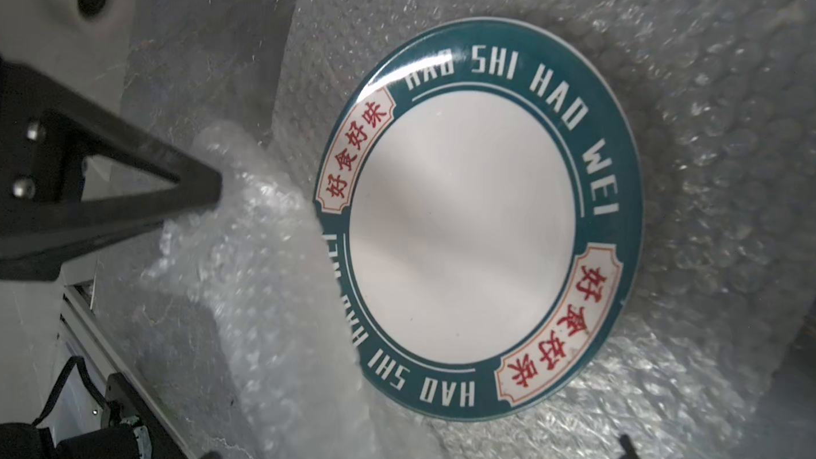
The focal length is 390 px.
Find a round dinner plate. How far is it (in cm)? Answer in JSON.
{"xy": [481, 200], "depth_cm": 19.9}
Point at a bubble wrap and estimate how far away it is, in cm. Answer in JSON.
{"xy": [761, 23], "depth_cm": 14.3}
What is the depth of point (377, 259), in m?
0.24
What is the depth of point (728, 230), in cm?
14.7
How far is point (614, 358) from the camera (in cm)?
16.6
